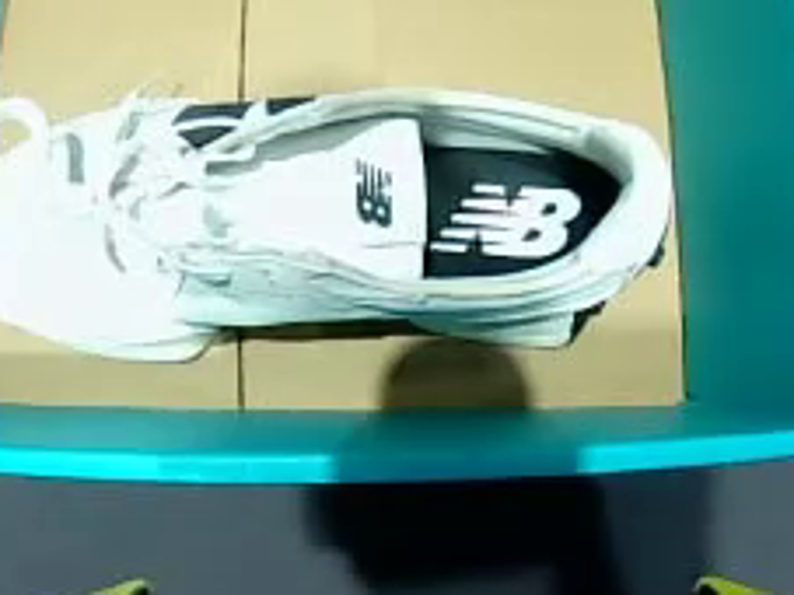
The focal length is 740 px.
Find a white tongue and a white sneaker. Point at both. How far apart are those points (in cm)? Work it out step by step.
White tongue: pixel (334, 190), depth ~ 24.0 cm
White sneaker: pixel (148, 225), depth ~ 23.8 cm
Offset across the image ~ 6.5 cm
Depth offset = 24.0 - 23.8 = 0.2 cm
Distance = sqrt(offset across the image**2 + depth offset**2) = sqrt(6.5**2 + 0.2**2) = 6.5 cm
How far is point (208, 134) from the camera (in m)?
0.26
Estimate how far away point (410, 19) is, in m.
0.34
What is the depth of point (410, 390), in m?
0.34
